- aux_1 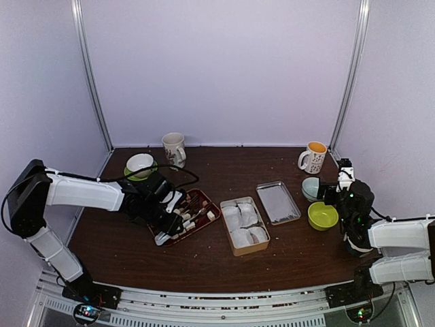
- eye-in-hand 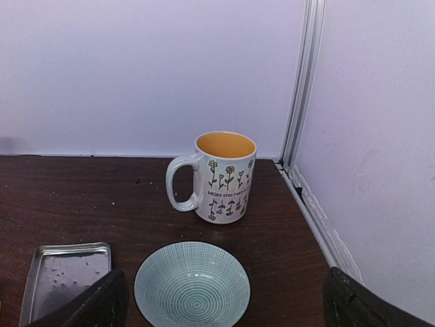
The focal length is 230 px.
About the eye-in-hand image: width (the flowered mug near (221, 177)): 0.116 m.
